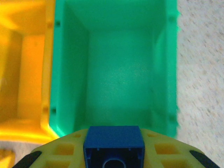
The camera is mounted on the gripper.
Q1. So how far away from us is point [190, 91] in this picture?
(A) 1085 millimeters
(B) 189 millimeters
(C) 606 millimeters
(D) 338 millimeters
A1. (B)

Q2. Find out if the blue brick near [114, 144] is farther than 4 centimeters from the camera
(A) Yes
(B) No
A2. (A)

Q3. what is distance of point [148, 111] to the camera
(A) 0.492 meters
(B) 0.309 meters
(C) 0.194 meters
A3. (C)

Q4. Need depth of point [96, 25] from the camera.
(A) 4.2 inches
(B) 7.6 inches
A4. (B)

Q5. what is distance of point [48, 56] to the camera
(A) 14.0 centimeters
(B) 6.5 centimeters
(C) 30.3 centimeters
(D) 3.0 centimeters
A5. (A)

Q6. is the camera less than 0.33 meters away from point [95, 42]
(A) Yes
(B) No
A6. (A)

